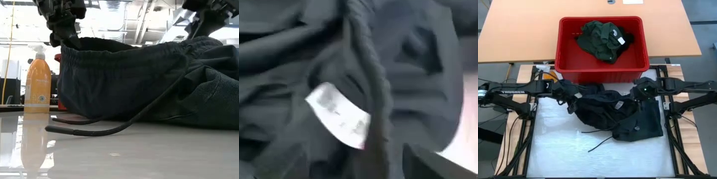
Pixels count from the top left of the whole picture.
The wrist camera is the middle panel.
Find the real distance, not the image one, between the spot at pixel <450, 178> and the spot at pixel <286, 170>. In centimetres, please. Answer in a sentence. The Euclidean distance from the spot at pixel <450, 178> to the spot at pixel <286, 170> measures 4 cm.
Is it the spot at pixel <464, 159> or the spot at pixel <286, 170> that's closer to the camera? Answer in a sentence. In this photo, of the spot at pixel <464, 159> and the spot at pixel <286, 170>, the one closer to the camera is the spot at pixel <286, 170>.
Distance from the spot at pixel <464, 159> to the spot at pixel <475, 135>, in centimetres? Answer in a sentence. Taking depth into account, the spot at pixel <475, 135> and the spot at pixel <464, 159> are 3 cm apart.
What's the camera depth reading for the spot at pixel <450, 178>, in centimetres? Answer in a sentence. The camera is separated from the spot at pixel <450, 178> by 7 cm.
What distance separates the spot at pixel <289, 165> from the camera, in centimetres? Answer in a sentence. The z-distance from the camera to the spot at pixel <289, 165> is 8 cm.
Which sits closer to the camera, the spot at pixel <475, 135> or the spot at pixel <411, 177>, in this frame? Answer in a sentence. The spot at pixel <475, 135> and the spot at pixel <411, 177> differ in depth, and the closer of them is the spot at pixel <411, 177>.
